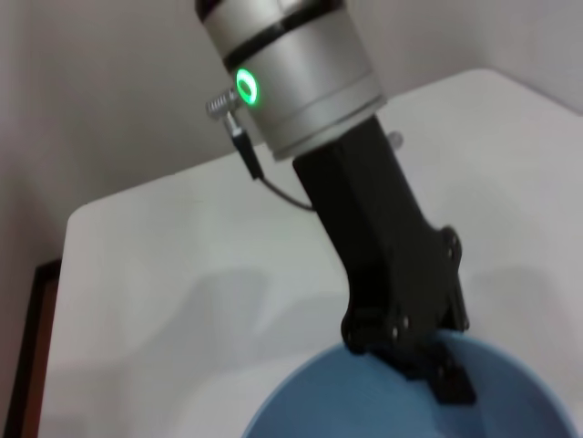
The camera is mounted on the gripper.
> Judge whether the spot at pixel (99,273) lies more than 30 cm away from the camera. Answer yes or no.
yes
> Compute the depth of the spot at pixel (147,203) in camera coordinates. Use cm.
about 68 cm
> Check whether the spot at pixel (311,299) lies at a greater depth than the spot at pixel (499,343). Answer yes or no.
yes
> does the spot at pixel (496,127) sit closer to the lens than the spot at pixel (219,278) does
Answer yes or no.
no
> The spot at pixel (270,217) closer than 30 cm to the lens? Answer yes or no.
no
